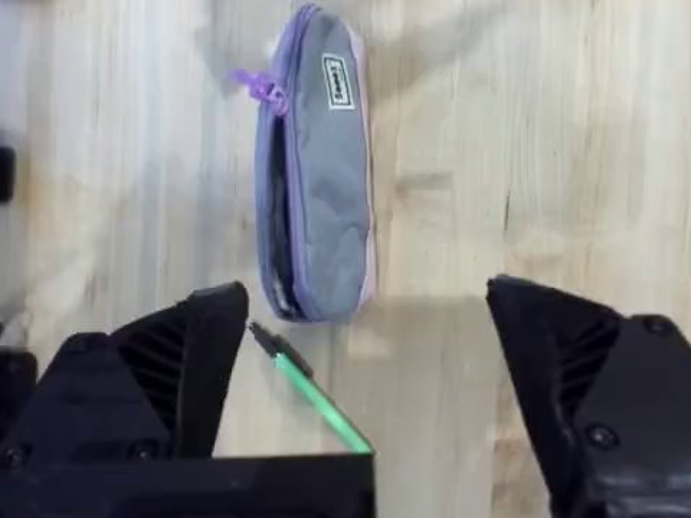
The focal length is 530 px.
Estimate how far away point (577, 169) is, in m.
0.41
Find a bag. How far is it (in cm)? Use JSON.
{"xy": [315, 217], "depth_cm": 32.6}
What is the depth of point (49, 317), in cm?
44.1
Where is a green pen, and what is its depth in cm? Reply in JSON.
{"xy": [292, 366], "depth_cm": 42.1}
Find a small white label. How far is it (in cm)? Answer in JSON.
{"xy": [334, 64], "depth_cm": 35.4}
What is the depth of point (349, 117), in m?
0.36
